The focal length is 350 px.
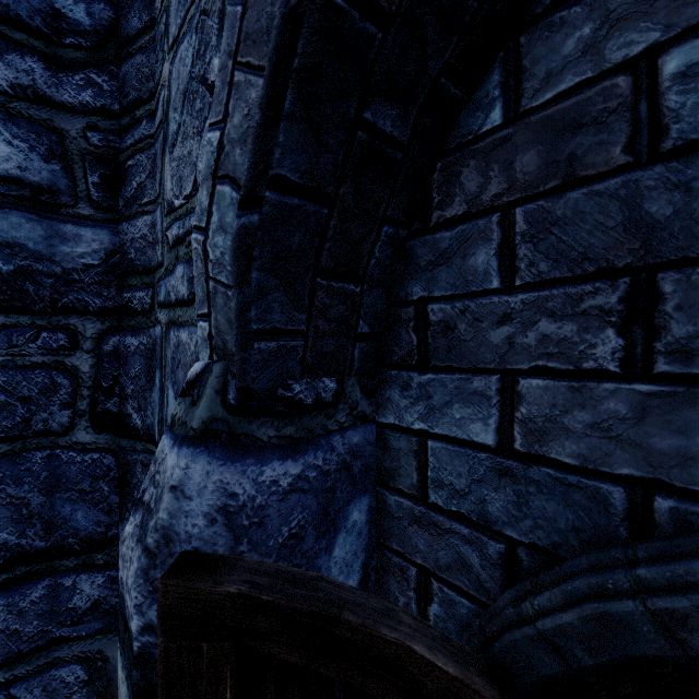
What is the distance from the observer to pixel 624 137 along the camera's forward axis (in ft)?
2.07

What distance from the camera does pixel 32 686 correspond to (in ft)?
5.85

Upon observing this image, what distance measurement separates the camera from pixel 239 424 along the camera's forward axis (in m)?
0.85

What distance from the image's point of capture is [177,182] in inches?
57.1

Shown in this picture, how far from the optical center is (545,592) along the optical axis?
0.66 m

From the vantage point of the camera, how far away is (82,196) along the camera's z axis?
1873mm

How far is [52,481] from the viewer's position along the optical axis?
1.83 meters

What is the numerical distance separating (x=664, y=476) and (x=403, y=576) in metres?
0.73

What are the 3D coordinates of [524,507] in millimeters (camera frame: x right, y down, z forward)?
(384, 346, 766)

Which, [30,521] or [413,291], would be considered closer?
[413,291]

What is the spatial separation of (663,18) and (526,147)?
0.84ft

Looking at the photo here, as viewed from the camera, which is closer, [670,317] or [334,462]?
[670,317]

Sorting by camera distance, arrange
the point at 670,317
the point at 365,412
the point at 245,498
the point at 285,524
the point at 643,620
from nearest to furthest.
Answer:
1. the point at 643,620
2. the point at 670,317
3. the point at 245,498
4. the point at 285,524
5. the point at 365,412

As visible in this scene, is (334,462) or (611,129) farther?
(334,462)

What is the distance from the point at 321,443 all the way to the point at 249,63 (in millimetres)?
884

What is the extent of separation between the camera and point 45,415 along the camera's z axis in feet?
5.96

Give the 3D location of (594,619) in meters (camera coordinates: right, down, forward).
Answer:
(0.39, 0.43, 0.56)

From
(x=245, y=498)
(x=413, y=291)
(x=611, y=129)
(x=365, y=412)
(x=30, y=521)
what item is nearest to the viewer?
(x=611, y=129)

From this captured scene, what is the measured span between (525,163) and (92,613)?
2.79 m

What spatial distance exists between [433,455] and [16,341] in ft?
6.81

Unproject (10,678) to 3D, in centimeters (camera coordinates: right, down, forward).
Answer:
(-168, 163, 173)

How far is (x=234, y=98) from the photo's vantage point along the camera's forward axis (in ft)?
2.43

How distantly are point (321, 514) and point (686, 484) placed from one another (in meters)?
0.79
